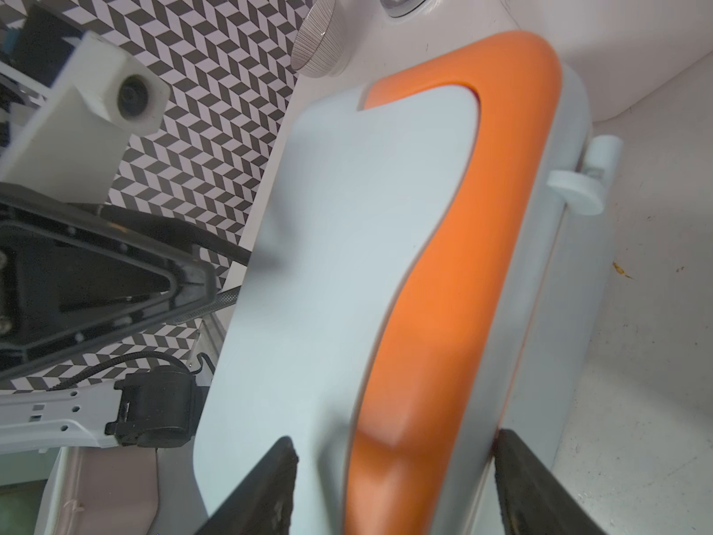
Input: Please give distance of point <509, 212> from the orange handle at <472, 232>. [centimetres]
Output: 1.0
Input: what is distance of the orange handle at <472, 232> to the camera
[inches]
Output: 3.1
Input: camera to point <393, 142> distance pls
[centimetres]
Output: 11.0
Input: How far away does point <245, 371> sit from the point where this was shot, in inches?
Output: 5.8
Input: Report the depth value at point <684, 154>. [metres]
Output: 0.163
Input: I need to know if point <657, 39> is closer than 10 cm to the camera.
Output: no
